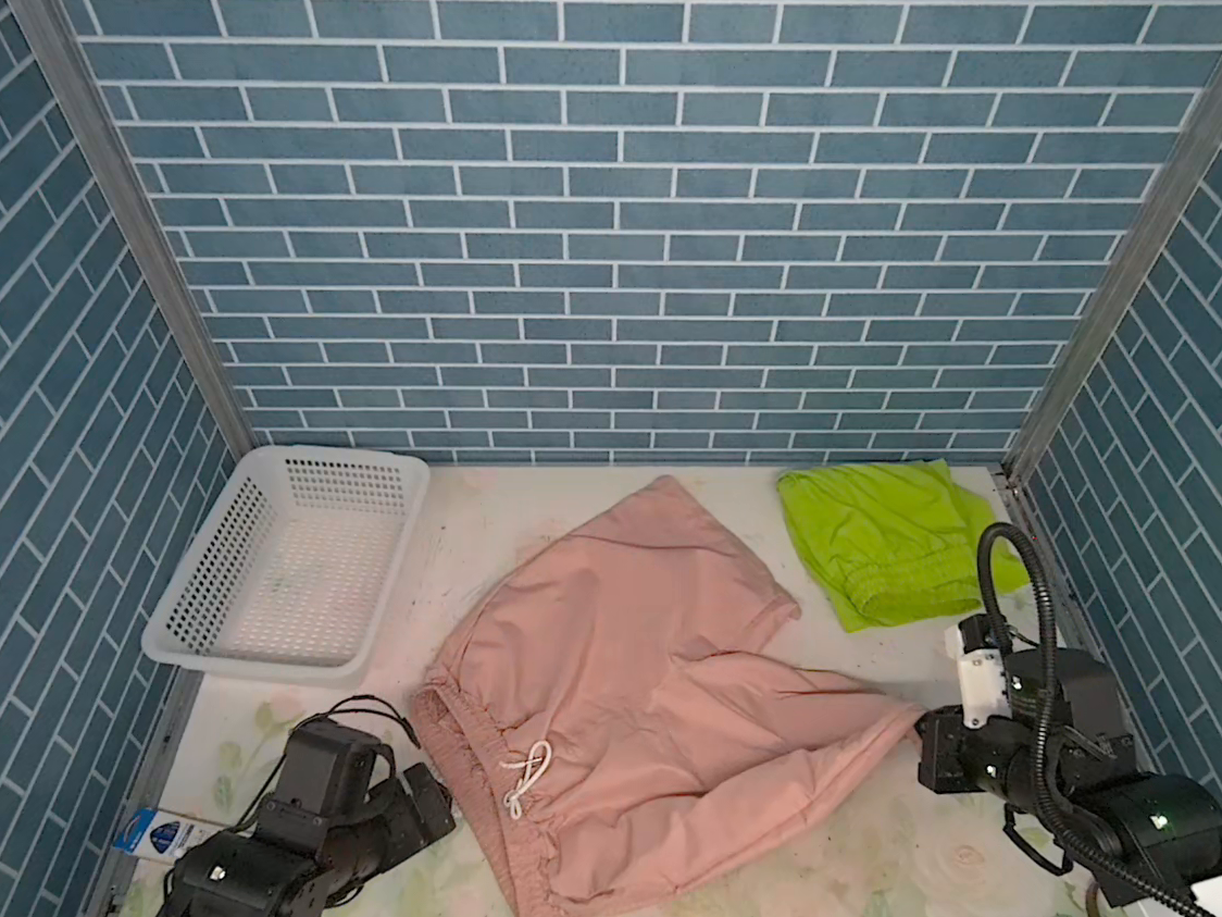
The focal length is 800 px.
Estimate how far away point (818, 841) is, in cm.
87.9
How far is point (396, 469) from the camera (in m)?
1.123
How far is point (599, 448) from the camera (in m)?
1.268
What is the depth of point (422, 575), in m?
1.117
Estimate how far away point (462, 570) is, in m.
1.121
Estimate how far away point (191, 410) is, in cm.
112.0
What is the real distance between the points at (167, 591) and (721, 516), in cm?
74.1
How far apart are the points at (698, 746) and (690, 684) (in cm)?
7.6
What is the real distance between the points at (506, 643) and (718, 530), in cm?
36.2
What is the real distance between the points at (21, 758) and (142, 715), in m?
0.214
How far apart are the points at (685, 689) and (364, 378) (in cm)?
64.5
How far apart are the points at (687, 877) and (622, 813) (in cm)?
10.6
